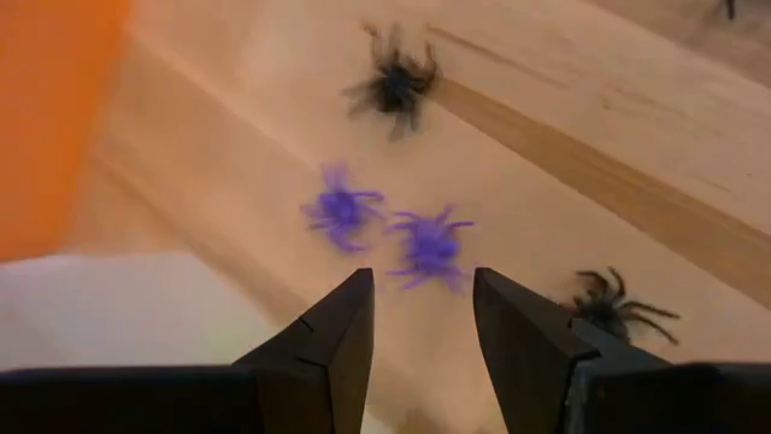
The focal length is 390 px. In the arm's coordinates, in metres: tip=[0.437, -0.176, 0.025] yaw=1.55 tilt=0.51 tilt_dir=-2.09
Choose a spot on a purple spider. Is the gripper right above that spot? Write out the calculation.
Purple spider: pixel (430, 246)
Spot straight below the gripper: (456, 264)
Offset right in the picture ~ -0.009 m
Offset up in the picture ~ 0.006 m
Picture right, in the arm's axes = (cos(yaw), sin(yaw)) = (cos(1.55), sin(1.55)) = (0.021, 1.000)
Picture up, in the arm's axes = (-sin(yaw), cos(yaw)) = (-1.000, 0.021)
Move = offset right * picture right + offset up * picture up = -0.009 * (0.021, 1.000) + 0.006 * (-1.000, 0.021) = (-0.006, -0.009) m
Goal = tip + move = (0.437, -0.176) + (-0.006, -0.009) = (0.431, -0.185) m
Length of the move = sqrt((-0.006)**2 + (-0.009)**2) = 0.011 m
Lined up (within 0.02 m)? 0.011 < 0.02, so yes
